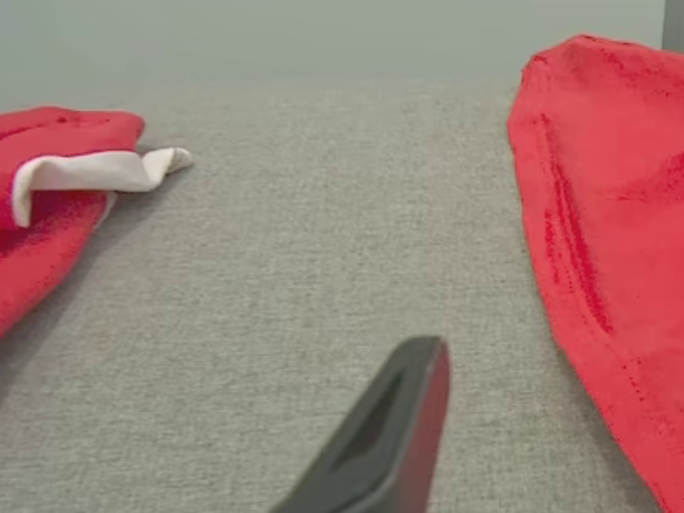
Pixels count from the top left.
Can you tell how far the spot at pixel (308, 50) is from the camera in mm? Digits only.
792
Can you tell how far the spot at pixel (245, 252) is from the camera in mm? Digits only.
316
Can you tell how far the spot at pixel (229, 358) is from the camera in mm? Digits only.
268
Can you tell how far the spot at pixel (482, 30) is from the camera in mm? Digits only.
755
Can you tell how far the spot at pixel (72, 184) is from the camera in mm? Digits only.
320
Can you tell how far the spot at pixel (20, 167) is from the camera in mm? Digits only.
309
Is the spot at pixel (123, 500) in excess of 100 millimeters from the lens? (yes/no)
Yes
